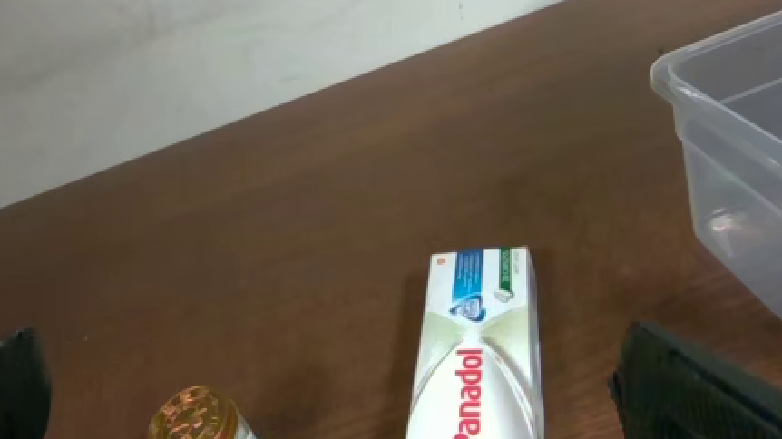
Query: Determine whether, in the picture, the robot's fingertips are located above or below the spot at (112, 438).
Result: Above.
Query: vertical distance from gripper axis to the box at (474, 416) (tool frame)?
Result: Down by 127 millimeters.
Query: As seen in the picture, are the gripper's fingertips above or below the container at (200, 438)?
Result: Above.
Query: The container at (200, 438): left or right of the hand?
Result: Left.
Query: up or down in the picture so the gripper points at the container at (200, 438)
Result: Down.
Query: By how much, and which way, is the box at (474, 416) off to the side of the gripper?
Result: Right by 56 millimeters.
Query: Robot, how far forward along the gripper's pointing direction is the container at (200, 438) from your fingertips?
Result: About 85 millimeters.
